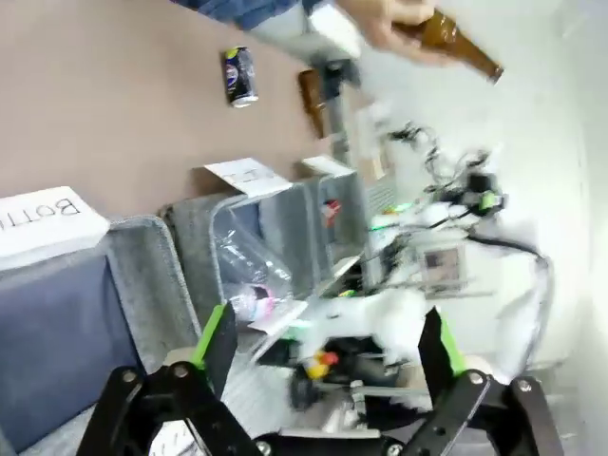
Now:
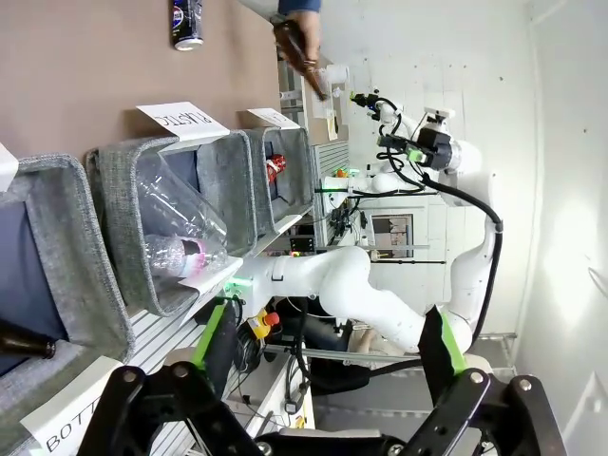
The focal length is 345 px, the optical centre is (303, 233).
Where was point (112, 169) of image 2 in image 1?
[189, 226]
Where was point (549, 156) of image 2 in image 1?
[591, 176]
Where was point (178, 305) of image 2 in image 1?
[248, 347]
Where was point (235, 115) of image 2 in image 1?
[291, 165]
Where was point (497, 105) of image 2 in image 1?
[537, 130]
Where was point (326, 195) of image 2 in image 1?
[377, 233]
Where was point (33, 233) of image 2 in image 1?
[115, 283]
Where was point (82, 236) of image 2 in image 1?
[167, 287]
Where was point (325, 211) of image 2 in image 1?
[377, 249]
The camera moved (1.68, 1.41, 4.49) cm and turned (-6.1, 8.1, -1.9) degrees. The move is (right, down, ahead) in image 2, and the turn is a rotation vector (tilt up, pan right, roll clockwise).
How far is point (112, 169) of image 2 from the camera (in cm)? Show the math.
Match in image 1: (189, 226)
Lens distortion: too large to triangulate
Depth by eye: about 35.5 cm
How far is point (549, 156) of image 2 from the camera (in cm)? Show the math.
Match in image 1: (591, 176)
Lens distortion: too large to triangulate
Depth by eye: about 246.4 cm
